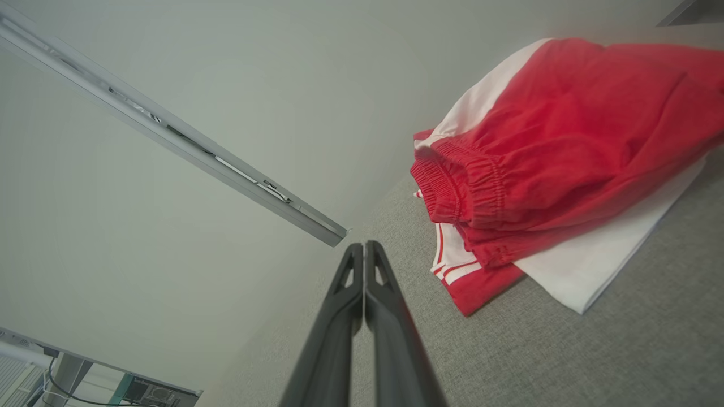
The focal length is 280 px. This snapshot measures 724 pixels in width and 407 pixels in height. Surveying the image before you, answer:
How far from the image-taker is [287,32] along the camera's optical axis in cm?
54.1

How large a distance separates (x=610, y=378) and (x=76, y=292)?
1224 millimetres

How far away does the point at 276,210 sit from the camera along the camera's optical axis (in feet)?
2.42

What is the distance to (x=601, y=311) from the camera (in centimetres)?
14.0

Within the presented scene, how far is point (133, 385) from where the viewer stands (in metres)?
1.39

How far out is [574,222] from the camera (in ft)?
0.51

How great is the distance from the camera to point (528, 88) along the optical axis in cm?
21.5

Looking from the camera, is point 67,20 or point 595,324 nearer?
point 595,324

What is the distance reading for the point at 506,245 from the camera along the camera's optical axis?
184 mm

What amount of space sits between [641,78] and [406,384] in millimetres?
199

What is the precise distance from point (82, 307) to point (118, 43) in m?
0.82

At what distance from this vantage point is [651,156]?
12.9 centimetres

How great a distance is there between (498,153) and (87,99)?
80.9 centimetres

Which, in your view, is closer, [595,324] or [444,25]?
[595,324]

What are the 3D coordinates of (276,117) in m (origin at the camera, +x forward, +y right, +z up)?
(0.624, -0.191, 0.245)

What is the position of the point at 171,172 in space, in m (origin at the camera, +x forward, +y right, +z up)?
(0.664, -0.459, 0.130)

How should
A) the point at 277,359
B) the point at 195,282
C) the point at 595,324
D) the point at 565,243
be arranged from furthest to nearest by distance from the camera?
the point at 195,282 → the point at 277,359 → the point at 565,243 → the point at 595,324
